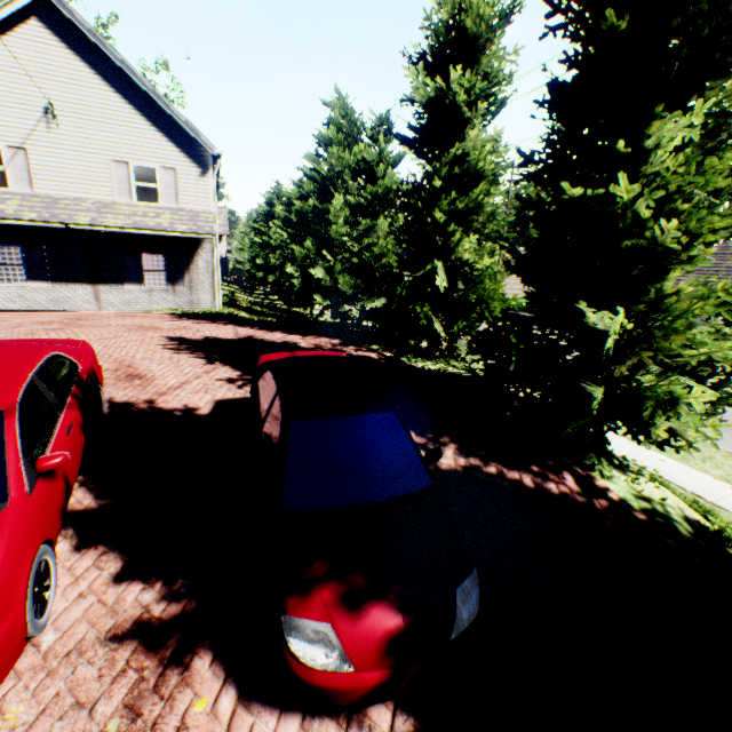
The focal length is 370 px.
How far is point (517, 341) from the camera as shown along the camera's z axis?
5.93 metres

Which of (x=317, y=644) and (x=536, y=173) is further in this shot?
(x=536, y=173)

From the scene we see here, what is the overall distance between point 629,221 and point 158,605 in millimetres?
7554

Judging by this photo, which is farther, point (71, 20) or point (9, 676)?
point (71, 20)

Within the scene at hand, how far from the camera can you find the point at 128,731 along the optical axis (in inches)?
106

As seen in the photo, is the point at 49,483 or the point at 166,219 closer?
the point at 49,483

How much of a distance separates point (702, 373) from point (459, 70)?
8826mm

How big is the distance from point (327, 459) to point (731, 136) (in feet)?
23.3

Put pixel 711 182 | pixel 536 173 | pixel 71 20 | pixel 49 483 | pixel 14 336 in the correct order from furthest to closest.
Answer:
pixel 71 20 > pixel 14 336 > pixel 536 173 > pixel 711 182 > pixel 49 483

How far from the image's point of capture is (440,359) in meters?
10.6

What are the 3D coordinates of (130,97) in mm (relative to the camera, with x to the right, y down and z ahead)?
(-9287, -10597, 14461)

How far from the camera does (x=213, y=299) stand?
1750 centimetres

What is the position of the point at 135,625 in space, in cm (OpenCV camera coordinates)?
(-209, 235, 332)

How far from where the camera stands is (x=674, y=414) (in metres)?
5.43

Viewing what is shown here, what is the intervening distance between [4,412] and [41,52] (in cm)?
1738

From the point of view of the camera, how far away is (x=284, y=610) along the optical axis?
282 cm

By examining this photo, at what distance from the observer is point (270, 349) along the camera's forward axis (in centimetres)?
1000

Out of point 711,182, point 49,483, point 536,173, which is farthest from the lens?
point 536,173

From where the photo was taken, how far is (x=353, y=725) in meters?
2.87

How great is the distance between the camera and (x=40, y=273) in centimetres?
1485

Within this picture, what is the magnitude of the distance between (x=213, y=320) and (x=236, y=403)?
790cm

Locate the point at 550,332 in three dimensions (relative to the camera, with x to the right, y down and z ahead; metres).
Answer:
(3.66, -0.67, 7.25)

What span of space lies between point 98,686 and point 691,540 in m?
7.10
